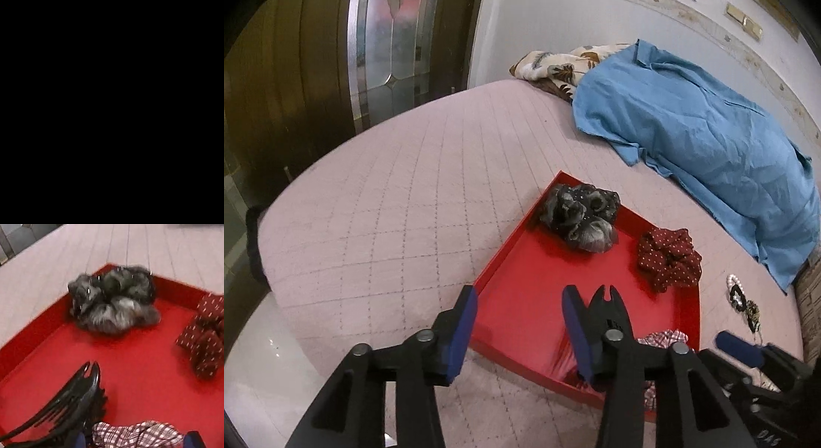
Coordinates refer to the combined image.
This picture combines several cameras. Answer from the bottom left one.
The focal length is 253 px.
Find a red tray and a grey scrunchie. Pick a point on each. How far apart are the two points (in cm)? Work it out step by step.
Red tray: at (38, 349), depth ~ 27.7 cm
Grey scrunchie: at (112, 301), depth ~ 25.1 cm
Gap across the image ~ 10.0 cm
Depth gap = 27.7 - 25.1 = 2.6 cm
Distance = sqrt(gap across the image**2 + depth gap**2) = sqrt(10.0**2 + 2.6**2) = 10.3 cm
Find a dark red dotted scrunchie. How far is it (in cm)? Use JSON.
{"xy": [219, 333], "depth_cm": 18.0}
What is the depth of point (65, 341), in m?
0.278
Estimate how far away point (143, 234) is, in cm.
43.3
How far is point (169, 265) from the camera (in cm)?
34.8
